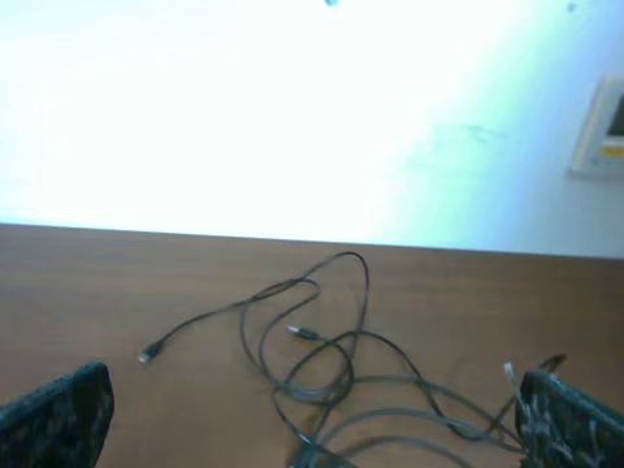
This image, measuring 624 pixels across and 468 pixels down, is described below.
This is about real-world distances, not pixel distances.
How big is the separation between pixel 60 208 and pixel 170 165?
20.2 centimetres

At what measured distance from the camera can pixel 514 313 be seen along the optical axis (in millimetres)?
527

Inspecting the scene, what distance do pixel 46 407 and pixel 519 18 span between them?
59.0cm

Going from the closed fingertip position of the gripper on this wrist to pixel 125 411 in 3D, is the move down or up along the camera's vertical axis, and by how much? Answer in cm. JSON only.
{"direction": "down", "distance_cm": 13.0}

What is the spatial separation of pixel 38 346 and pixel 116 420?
0.476ft

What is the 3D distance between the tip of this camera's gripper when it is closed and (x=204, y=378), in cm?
36.5

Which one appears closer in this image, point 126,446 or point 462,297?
point 126,446

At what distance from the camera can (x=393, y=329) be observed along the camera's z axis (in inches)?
19.50

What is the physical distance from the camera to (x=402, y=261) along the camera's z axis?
0.62 meters

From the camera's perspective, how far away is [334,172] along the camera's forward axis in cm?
60.7

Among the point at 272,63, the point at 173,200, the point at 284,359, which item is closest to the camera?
the point at 284,359

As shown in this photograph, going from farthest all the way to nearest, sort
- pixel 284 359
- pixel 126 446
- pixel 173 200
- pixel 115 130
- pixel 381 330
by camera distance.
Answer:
pixel 173 200 → pixel 115 130 → pixel 381 330 → pixel 284 359 → pixel 126 446

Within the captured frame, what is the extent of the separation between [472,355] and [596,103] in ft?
1.19

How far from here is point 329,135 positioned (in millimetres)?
581

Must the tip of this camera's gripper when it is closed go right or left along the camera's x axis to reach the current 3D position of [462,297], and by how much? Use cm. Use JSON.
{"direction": "right", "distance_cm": 19.7}

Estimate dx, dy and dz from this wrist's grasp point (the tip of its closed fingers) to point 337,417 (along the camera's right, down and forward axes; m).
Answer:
(0.022, 0.137, 0.297)

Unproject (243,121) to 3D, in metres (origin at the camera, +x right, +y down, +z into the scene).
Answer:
(-0.093, -0.153, 0.576)

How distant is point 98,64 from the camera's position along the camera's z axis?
54.7cm

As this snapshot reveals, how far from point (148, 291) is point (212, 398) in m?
0.19

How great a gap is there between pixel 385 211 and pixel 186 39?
35.6cm

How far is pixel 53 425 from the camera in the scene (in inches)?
2.93

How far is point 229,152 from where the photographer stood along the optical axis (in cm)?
60.0

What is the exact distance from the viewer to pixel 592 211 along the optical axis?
0.62 metres

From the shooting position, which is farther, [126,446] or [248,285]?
[248,285]

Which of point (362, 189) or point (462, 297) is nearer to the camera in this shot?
point (462, 297)

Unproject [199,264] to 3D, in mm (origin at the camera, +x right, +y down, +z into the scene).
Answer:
(-157, 43, 594)

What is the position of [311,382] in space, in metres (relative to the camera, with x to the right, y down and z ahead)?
(0.000, 0.150, 0.426)
